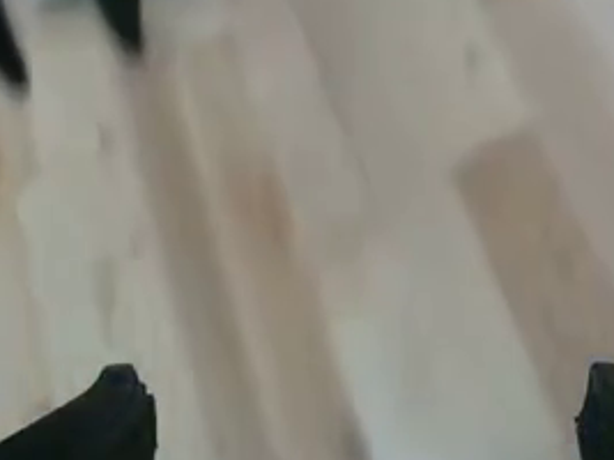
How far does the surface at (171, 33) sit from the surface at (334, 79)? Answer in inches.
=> My estimate is 4.9 inches.
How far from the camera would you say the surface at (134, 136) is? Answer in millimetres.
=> 473 millimetres, roughly.
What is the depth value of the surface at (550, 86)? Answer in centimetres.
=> 37.9 centimetres.
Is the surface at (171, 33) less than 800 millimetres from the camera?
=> Yes.
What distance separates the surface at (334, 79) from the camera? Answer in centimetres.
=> 42.9 centimetres.
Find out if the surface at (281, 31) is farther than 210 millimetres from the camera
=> Yes.
